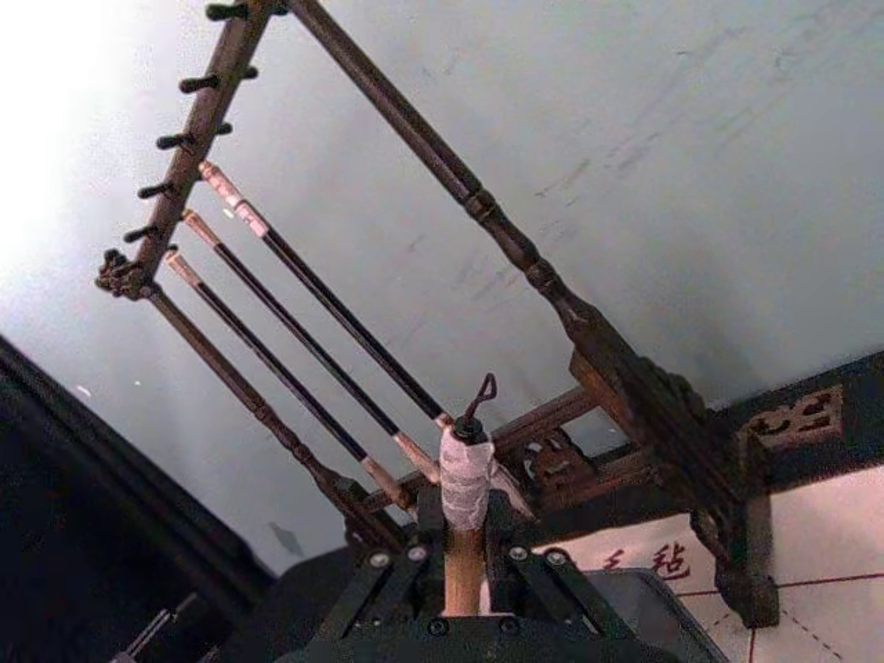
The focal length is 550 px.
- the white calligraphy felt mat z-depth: 22.7 cm
